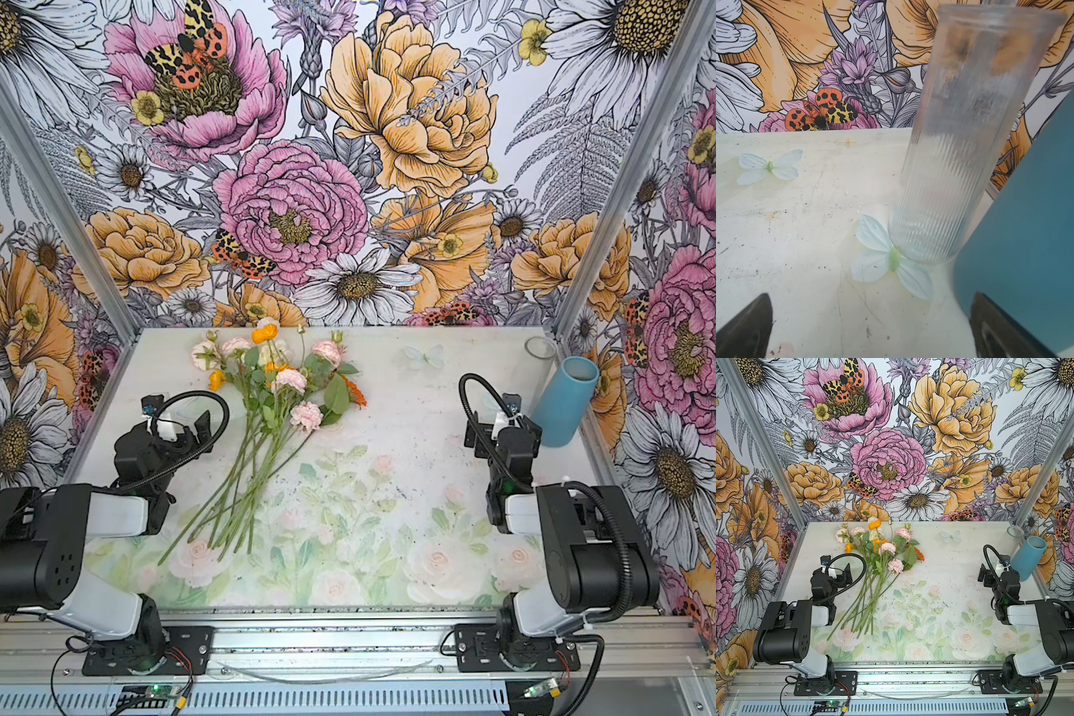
- From the jaws, how far left or right is the blue vase located at (1071,202)? (in cm) Format: JSON Use signs: + is right.
- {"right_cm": 10.1}
- How far forward must the end effector still travel before its fingertips come level with the blue vase located at (1071,202)? (in cm) Format: JSON
- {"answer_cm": 2.4}
